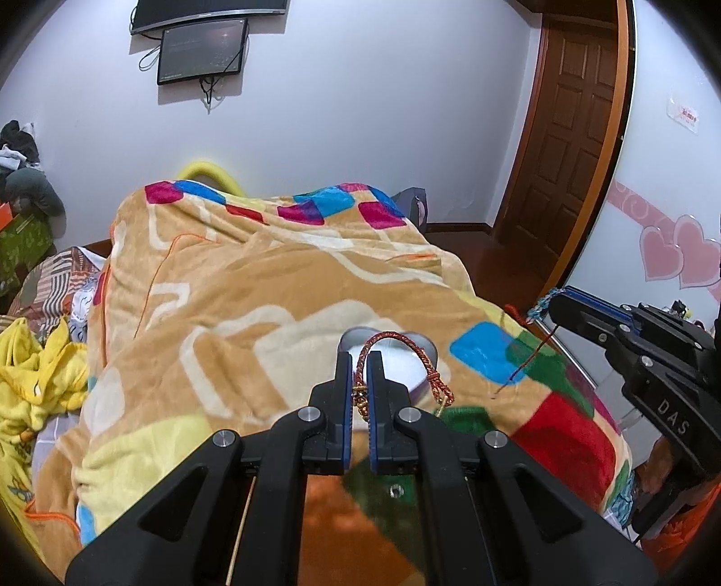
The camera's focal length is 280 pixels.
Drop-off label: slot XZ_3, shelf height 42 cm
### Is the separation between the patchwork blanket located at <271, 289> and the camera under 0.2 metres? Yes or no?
No

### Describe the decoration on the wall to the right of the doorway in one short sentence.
The wall has pink heart shapes on a pink band.

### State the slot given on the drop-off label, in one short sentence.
The slot on the label is XZ_3.

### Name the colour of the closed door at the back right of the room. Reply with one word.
Brown

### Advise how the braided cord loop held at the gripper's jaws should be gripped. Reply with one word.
Gently

